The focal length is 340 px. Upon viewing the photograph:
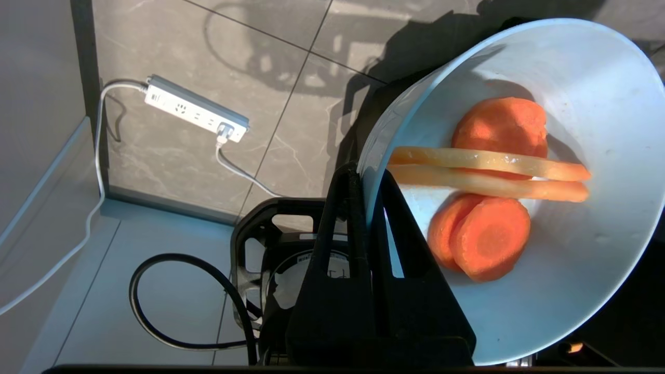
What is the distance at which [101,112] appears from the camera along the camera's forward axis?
2.576 ft

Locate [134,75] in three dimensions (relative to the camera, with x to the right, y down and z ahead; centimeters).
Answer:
(-42.0, -25.0, 71.3)

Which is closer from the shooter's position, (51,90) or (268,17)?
(51,90)

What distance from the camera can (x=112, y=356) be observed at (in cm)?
78.6

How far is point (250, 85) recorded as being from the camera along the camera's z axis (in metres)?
0.73

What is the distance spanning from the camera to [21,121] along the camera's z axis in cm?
46.1

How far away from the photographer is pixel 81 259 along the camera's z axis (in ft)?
2.85

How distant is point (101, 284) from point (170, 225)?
0.25m

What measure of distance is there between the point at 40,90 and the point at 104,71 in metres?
0.25

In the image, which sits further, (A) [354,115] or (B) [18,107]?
(A) [354,115]

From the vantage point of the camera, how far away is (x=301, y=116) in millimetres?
789

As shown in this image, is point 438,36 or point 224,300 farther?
point 224,300

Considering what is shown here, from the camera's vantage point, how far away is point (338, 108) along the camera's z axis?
0.77 metres

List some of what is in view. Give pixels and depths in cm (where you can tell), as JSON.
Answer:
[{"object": "dish", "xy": [597, 93]}, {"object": "white power strip", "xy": [195, 109], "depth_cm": 75.5}]

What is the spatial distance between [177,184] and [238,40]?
52.3cm

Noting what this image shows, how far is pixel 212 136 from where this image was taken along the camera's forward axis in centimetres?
84.6

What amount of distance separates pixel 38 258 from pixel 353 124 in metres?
0.67

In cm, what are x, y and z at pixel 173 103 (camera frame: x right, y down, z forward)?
(-35.1, -19.8, 74.5)
